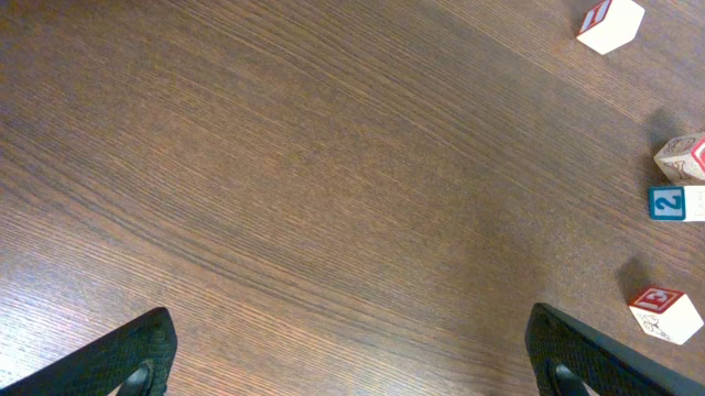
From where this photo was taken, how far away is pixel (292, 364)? about 26.3 centimeters
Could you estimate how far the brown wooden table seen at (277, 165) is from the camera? about 26.8 centimeters
